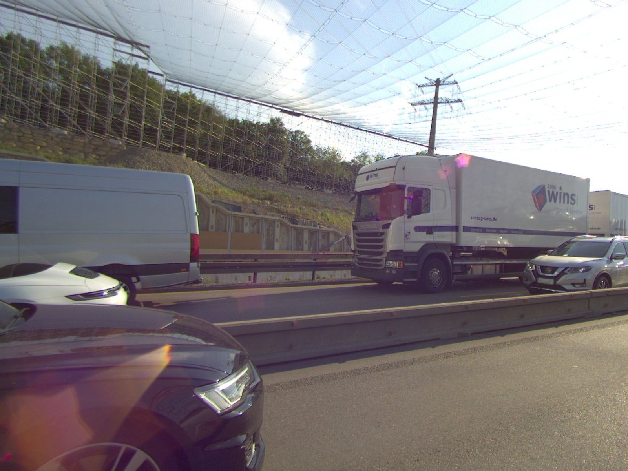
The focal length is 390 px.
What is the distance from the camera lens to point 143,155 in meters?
64.4

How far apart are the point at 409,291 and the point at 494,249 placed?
21.5 ft

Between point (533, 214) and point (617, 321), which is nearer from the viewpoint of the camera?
point (617, 321)

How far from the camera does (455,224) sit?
11.2 meters

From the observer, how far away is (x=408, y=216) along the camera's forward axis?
10.3 m

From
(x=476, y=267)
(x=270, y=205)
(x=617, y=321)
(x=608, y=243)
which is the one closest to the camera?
(x=617, y=321)

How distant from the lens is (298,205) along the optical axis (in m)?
74.3

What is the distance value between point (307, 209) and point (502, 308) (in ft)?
221

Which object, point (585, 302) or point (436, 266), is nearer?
point (585, 302)

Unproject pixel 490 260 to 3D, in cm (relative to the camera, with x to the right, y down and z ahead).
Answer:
(564, 75, 1194)

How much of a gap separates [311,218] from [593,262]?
2205 inches

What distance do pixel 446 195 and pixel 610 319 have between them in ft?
16.9

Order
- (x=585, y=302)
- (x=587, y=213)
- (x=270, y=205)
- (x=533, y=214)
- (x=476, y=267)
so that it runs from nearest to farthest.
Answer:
(x=585, y=302)
(x=476, y=267)
(x=533, y=214)
(x=587, y=213)
(x=270, y=205)

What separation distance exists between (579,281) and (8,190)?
472 inches

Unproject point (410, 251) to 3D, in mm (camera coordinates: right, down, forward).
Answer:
(2681, 411, 10511)

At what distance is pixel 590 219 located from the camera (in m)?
16.0

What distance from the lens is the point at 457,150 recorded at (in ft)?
36.6

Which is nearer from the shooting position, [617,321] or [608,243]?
[617,321]

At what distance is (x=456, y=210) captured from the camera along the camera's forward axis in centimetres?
1117

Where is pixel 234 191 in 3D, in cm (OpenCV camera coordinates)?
(-1477, -791, 7344)

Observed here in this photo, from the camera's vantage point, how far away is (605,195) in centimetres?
1559

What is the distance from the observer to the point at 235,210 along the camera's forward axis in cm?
5663

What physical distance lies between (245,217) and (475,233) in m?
48.5
